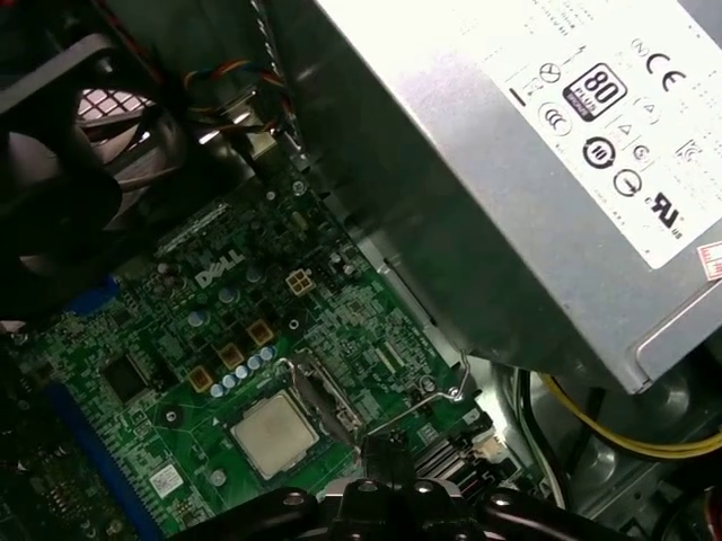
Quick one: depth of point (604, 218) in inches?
Approx. 3.5 in.
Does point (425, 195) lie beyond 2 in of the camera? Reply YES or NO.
YES.
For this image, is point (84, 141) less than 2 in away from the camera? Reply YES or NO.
NO.
